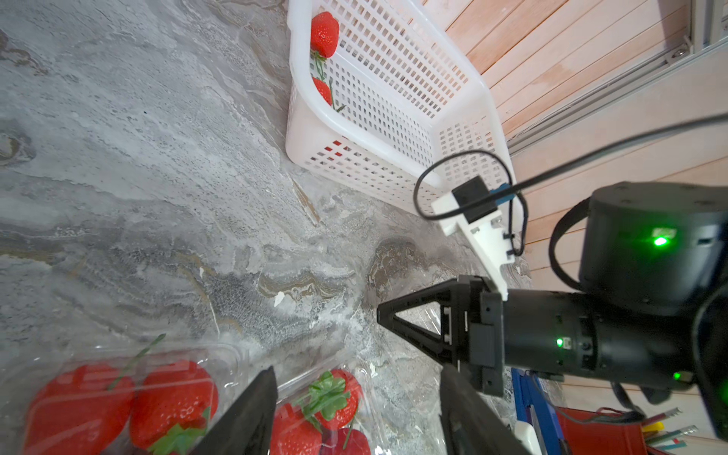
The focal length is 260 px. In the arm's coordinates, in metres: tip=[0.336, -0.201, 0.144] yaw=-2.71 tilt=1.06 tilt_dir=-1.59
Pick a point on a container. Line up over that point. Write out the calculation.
Container: pixel (198, 368)
Going straight down, the gripper lands at: (250, 368)
Error right in the picture ~ -0.038 m
Error up in the picture ~ 0.001 m
Picture right, in the arm's axes = (cos(yaw), sin(yaw)) = (cos(-2.71), sin(-2.71)) = (-0.908, -0.418)
Picture up, in the arm's axes = (-sin(yaw), cos(yaw)) = (0.418, -0.908)
Move = error right * picture right + error up * picture up = -0.038 * (-0.908, -0.418) + 0.001 * (0.418, -0.908) = (0.035, 0.015) m
Target = tip + move = (0.336, -0.201) + (0.035, 0.015) = (0.371, -0.186) m
Distance to move = sqrt(0.035**2 + 0.015**2) = 0.038 m
Lined up before moving (within 0.02 m)? 0.038 >= 0.02, so no
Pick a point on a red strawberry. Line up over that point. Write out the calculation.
Red strawberry: pixel (77, 418)
Going straight down, the gripper lands at: (250, 368)
Error right in the picture ~ -0.083 m
Error up in the picture ~ -0.016 m
Picture right, in the arm's axes = (cos(yaw), sin(yaw)) = (cos(-2.71), sin(-2.71)) = (-0.908, -0.418)
Picture up, in the arm's axes = (-sin(yaw), cos(yaw)) = (0.418, -0.908)
Move = error right * picture right + error up * picture up = -0.083 * (-0.908, -0.418) + (-0.016) * (0.418, -0.908) = (0.069, 0.049) m
Target = tip + move = (0.336, -0.201) + (0.069, 0.049) = (0.405, -0.152) m
Distance to move = sqrt(0.069**2 + 0.049**2) = 0.085 m
Lined up before moving (within 0.02 m)? 0.085 >= 0.02, so no
